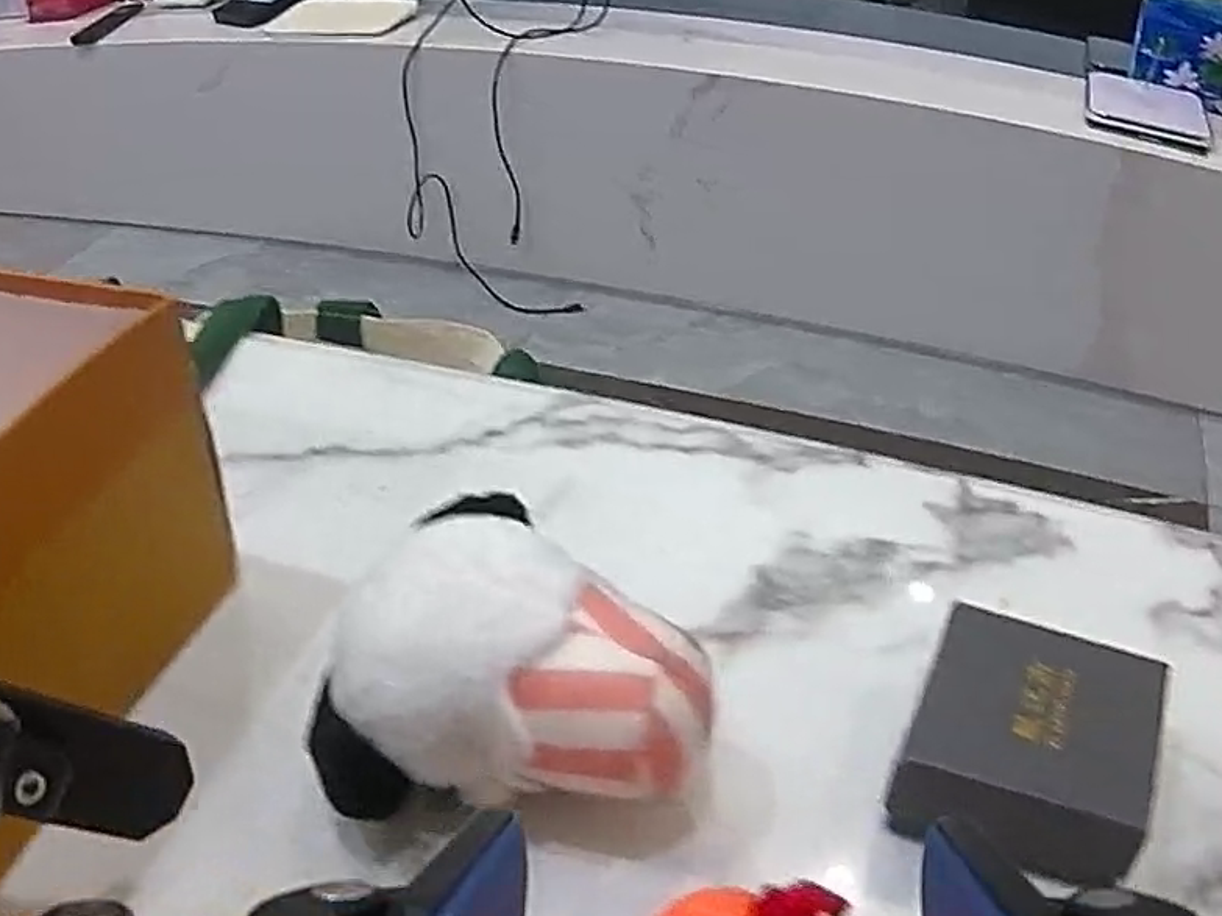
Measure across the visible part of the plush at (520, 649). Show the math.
Actual span ≈ 10.1 cm
Edge pixels: (329, 665), (688, 636)
Apparent span = √((688 − 329)² + (665 − 636)²) = 360 px
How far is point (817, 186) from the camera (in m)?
1.297
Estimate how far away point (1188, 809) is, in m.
0.351
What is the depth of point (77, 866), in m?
0.305
